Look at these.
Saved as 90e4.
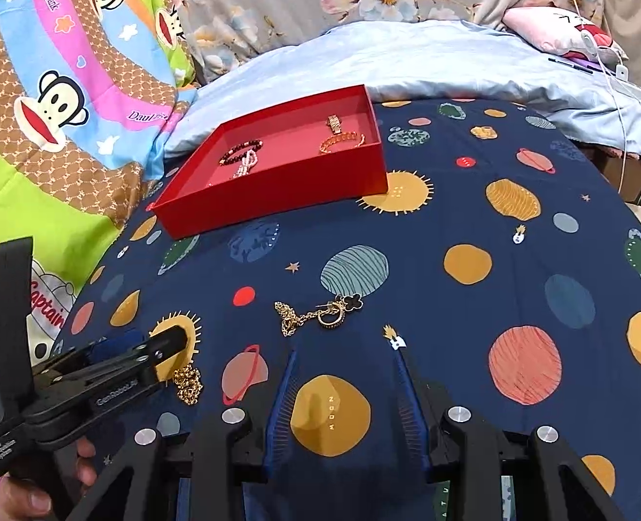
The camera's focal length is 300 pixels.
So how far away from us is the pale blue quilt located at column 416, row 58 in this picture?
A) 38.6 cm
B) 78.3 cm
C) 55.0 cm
C
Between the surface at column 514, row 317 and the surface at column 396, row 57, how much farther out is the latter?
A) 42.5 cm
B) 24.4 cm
A
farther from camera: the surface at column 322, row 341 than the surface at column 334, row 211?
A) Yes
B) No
B
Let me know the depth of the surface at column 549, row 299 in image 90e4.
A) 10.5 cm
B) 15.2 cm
B
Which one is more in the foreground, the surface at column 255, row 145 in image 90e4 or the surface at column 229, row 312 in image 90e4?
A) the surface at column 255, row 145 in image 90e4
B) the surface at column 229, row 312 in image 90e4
B
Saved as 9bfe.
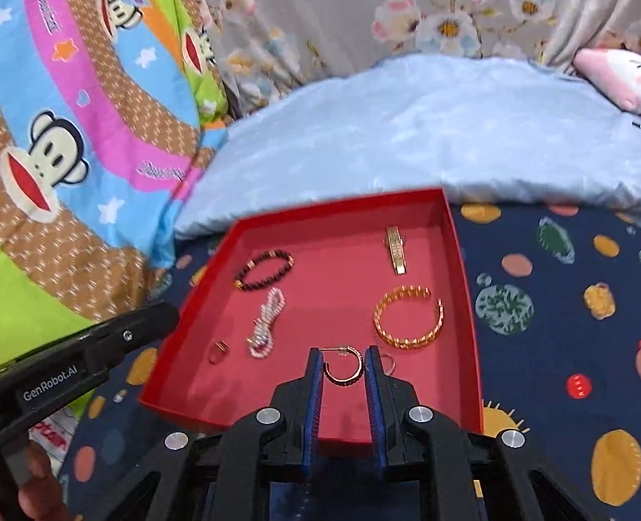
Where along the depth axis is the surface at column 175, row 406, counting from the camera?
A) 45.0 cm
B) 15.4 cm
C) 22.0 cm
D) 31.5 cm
C
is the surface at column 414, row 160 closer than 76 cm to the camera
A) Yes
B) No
A
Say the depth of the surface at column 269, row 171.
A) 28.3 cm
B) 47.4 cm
B
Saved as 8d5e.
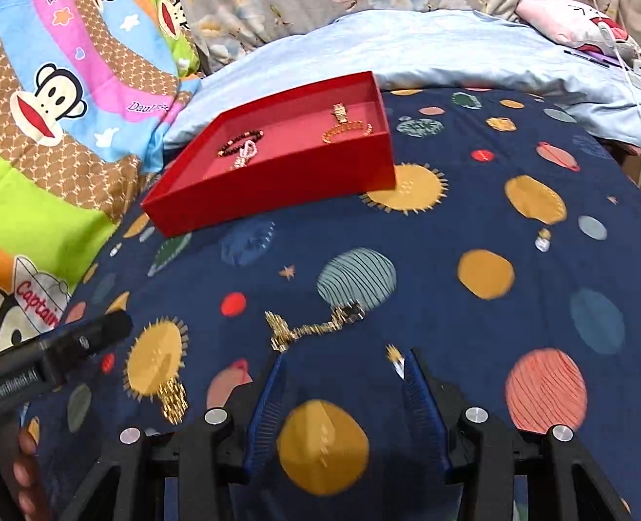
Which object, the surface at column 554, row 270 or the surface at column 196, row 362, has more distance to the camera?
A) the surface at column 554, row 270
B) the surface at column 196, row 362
B
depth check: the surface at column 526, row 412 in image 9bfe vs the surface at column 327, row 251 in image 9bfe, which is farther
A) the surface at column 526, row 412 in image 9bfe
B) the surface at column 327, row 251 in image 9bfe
B
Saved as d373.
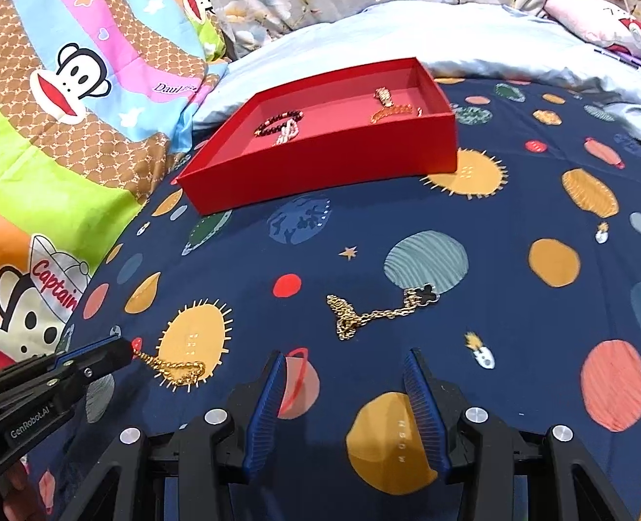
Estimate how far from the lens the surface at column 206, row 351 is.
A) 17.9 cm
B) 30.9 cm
A
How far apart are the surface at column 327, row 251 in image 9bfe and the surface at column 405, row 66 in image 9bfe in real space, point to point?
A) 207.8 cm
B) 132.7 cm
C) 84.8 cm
C
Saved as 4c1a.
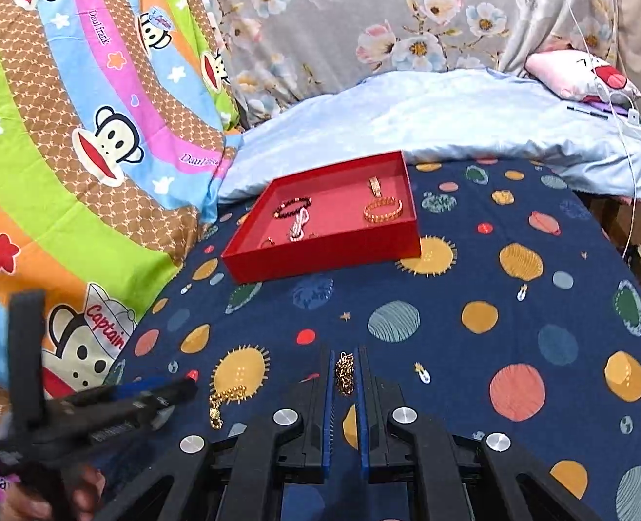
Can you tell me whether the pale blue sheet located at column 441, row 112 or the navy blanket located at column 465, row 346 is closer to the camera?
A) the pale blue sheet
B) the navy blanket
B
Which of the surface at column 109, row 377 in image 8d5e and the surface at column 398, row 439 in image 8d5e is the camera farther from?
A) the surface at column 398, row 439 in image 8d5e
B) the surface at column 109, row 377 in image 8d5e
B
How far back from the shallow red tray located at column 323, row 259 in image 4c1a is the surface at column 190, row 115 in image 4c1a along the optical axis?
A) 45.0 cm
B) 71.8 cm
A
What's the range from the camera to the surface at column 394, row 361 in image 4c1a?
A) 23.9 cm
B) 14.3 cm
A
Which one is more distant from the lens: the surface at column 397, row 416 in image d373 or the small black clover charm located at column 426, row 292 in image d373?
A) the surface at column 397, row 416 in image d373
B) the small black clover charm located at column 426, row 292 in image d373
B
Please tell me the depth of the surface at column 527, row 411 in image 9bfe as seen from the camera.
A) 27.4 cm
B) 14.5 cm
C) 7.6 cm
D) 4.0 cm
B
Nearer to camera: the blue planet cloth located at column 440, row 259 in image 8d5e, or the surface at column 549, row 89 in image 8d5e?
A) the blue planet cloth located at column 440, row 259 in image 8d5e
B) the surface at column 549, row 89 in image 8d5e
A
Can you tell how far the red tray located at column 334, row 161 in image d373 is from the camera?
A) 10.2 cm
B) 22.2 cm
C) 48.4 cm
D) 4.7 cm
B
